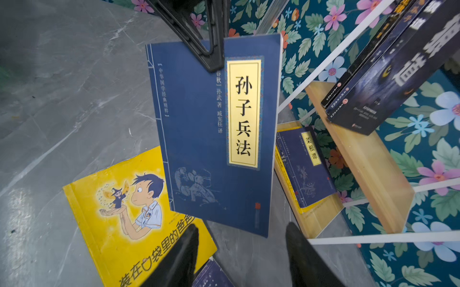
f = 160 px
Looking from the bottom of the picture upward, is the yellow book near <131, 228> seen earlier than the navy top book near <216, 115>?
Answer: Yes.
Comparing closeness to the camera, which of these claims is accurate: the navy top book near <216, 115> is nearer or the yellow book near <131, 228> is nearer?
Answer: The navy top book is nearer.
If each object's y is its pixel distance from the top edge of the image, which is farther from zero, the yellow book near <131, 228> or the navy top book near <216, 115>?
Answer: The yellow book.
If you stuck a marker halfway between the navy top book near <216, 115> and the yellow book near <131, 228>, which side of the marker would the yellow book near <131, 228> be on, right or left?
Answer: Left.
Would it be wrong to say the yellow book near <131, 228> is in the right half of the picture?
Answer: Yes.
